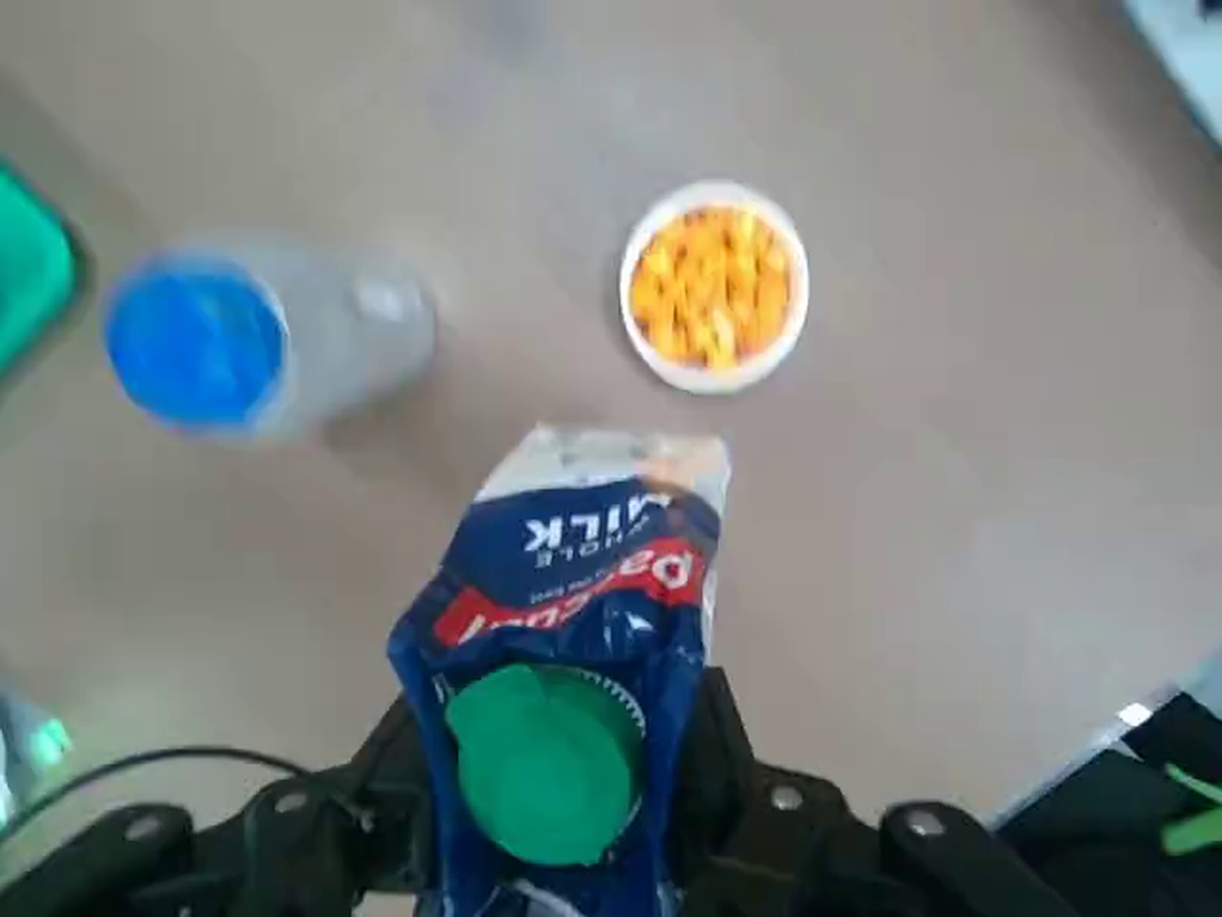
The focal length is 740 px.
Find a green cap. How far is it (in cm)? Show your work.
Location: (548, 736)
Edges: (459, 765), (636, 765)
Size in the image = 636 - 459 = 177 px
True size ~ 2.4 cm
Depth = focal length * true size / size in the image = 740 * 2.4 / 177 = 10.0 cm
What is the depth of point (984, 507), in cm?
55.6
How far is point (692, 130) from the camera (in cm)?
49.0
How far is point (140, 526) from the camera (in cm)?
54.2
